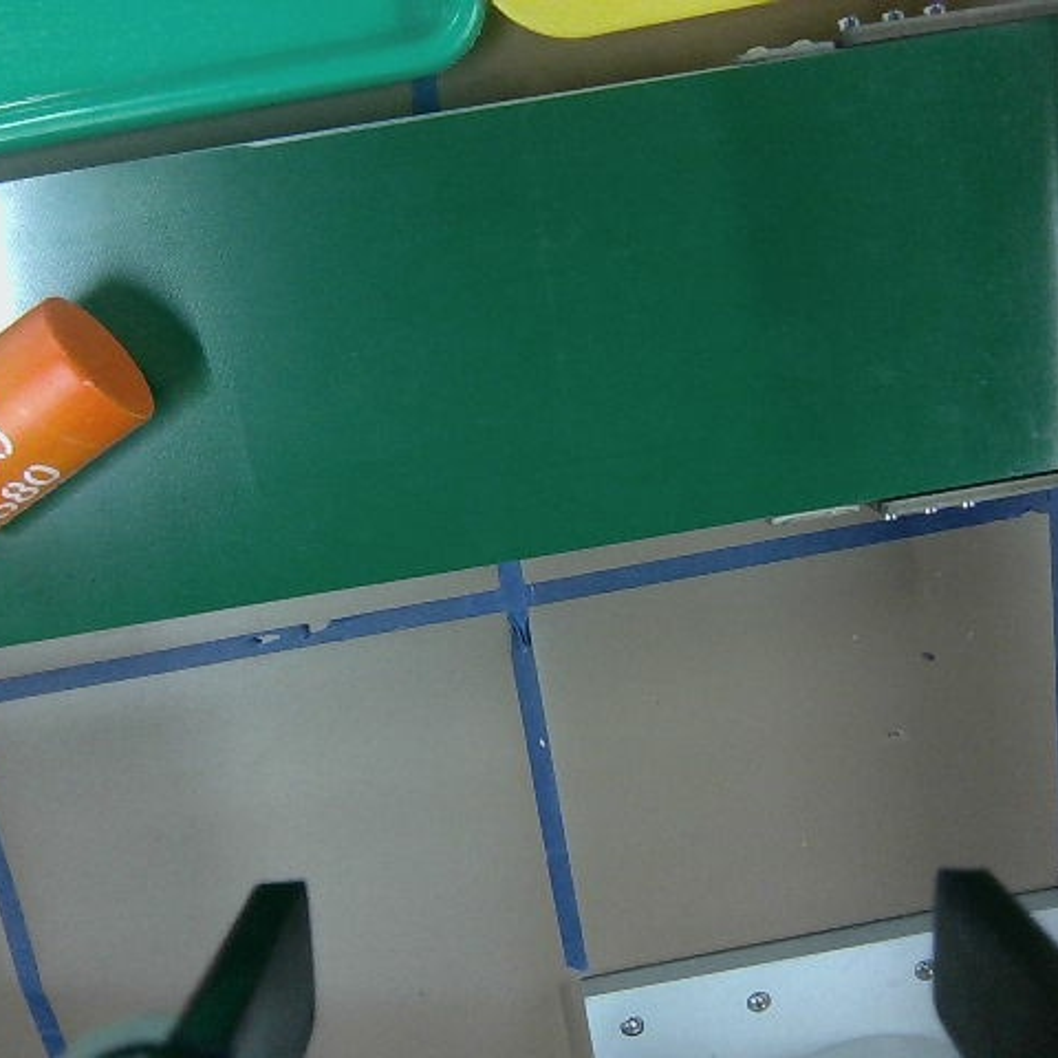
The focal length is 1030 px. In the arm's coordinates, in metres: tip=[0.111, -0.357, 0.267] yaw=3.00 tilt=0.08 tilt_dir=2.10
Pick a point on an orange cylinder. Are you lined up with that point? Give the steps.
Orange cylinder: at (54, 391)
Spot straight below the gripper: (536, 555)
Gap right in the picture ~ -0.149 m
Gap up in the picture ~ 0.076 m
Picture right, in the arm's axes = (cos(yaw), sin(yaw)) = (cos(3.00), sin(3.00)) = (-0.990, 0.141)
Picture up, in the arm's axes = (-sin(yaw), cos(yaw)) = (-0.141, -0.990)
Move = gap right * picture right + gap up * picture up = -0.149 * (-0.990, 0.141) + 0.076 * (-0.141, -0.990) = (0.137, -0.096) m
New position = tip + move = (0.111, -0.357) + (0.137, -0.096) = (0.248, -0.453) m
Length of the move = sqrt(0.137**2 + (-0.096)**2) = 0.167 m
Lined up (within 0.02 m)? 0.167 >= 0.02, so no
